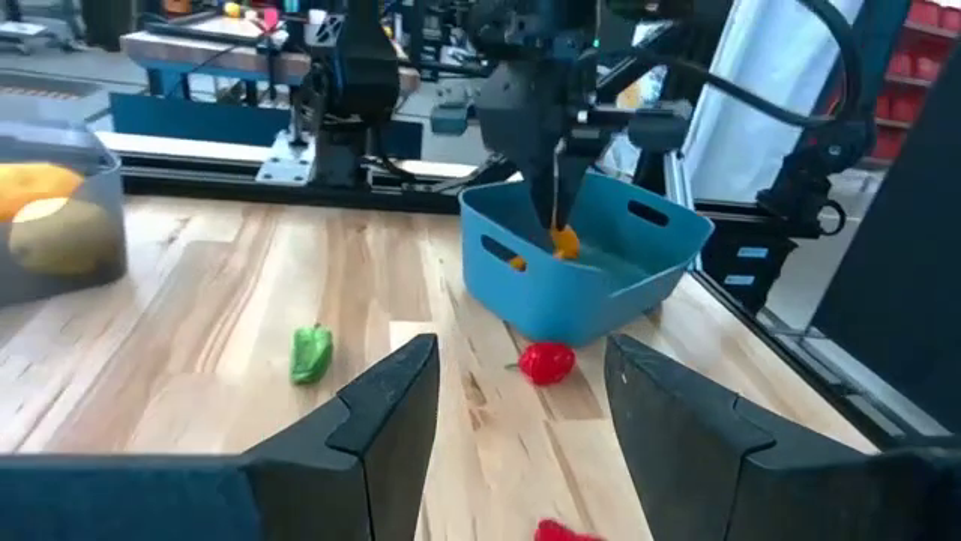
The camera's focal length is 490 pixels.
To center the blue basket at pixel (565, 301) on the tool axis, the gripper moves 43 millimetres to the right and 72 millimetres down.
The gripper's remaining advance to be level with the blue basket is 203 millimetres.
